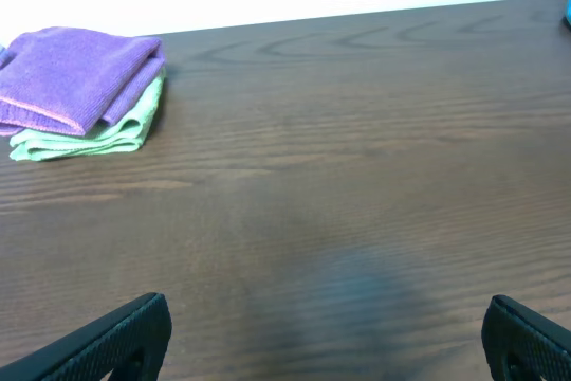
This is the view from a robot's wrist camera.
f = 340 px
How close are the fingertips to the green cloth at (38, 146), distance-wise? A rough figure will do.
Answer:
It measures 35 cm.
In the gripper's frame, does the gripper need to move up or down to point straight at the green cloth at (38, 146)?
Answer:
Move down.
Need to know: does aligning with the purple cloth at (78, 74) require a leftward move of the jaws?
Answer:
Yes.
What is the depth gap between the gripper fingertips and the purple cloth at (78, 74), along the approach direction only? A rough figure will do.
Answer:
Roughly 28 cm.
